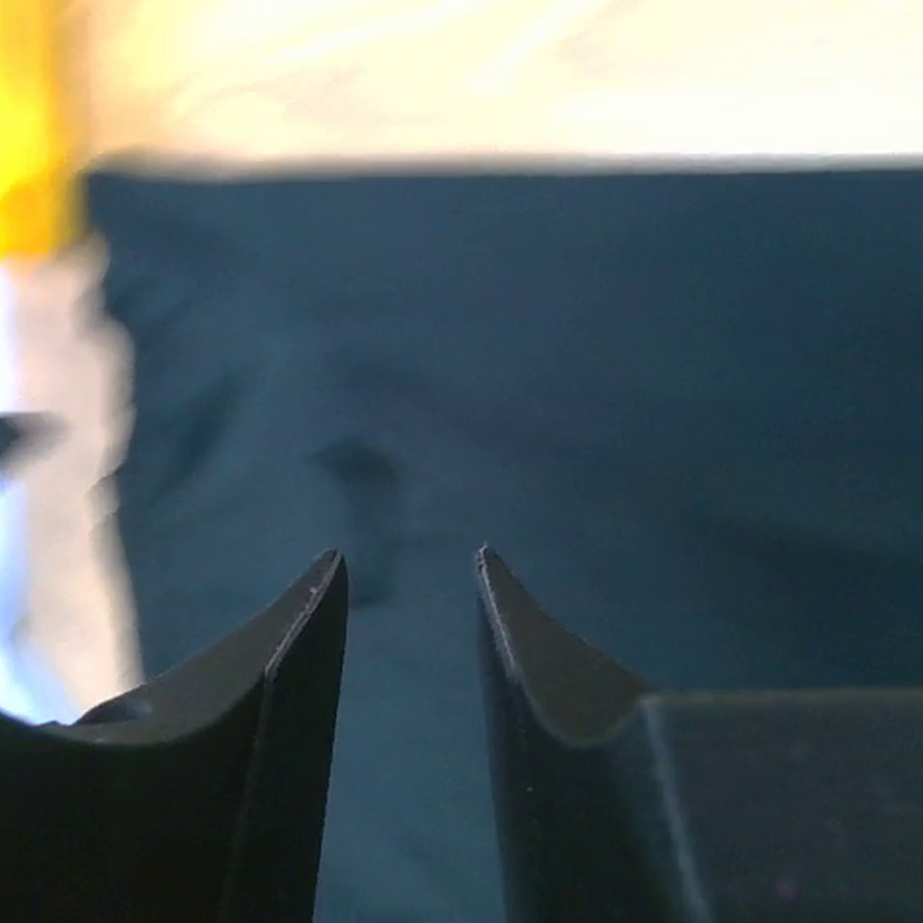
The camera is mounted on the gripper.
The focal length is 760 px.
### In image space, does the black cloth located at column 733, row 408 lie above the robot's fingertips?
yes

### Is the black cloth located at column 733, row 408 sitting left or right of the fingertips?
right

